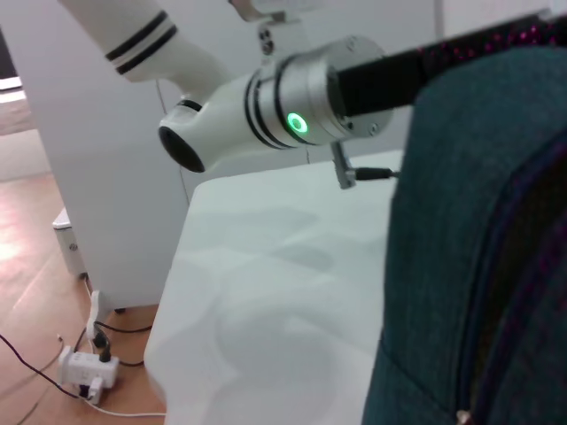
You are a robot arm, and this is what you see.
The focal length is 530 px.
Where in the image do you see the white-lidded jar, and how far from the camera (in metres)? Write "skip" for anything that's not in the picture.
skip

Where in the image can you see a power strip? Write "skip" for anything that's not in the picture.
(84,372)

